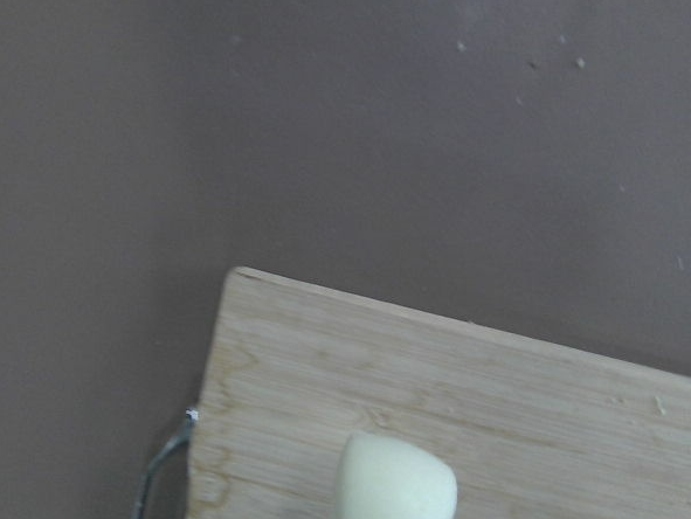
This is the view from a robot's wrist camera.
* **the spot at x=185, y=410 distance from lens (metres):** 0.240
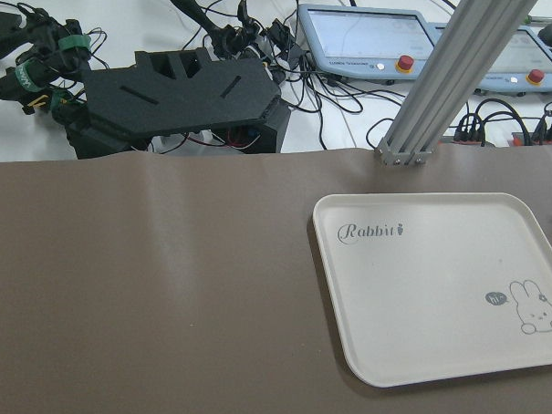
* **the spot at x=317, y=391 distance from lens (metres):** 0.390
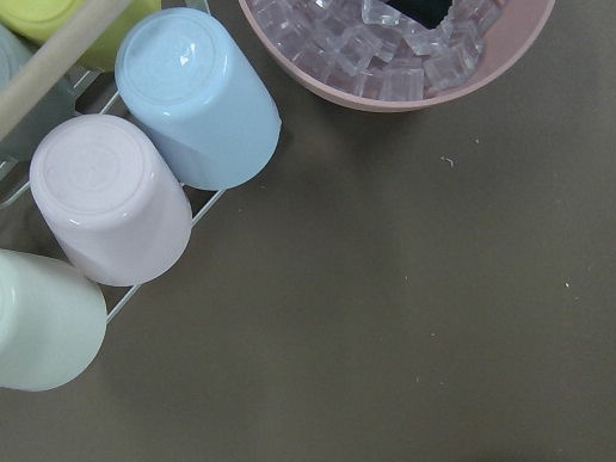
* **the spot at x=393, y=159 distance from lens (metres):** 0.416
